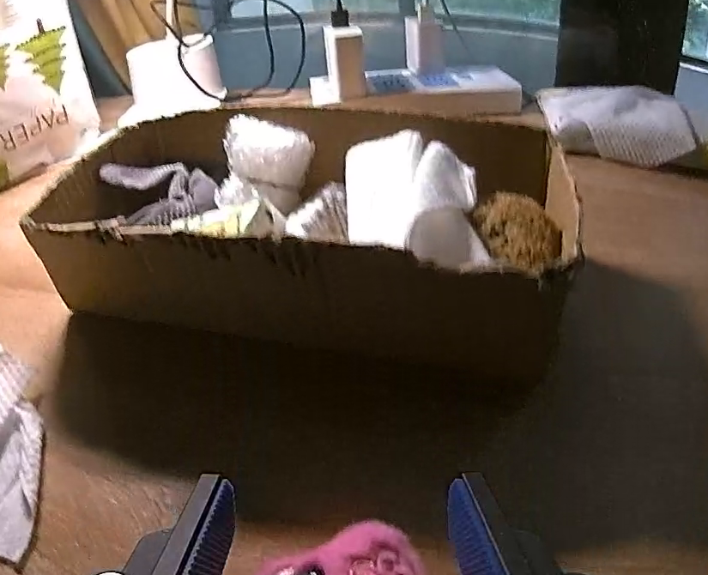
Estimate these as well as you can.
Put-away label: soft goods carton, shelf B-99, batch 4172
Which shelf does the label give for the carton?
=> B-99
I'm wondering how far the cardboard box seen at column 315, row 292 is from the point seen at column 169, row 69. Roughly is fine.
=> 15 inches
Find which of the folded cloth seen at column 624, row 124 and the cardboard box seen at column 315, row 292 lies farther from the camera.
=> the folded cloth
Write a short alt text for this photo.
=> Open box of assorted items on a table
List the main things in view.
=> Cardboard box, white rolls or cloths, brown fuzzy object, power strip, black cable, pink fuzzy object, gripper jaws
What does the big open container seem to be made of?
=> Cardboard
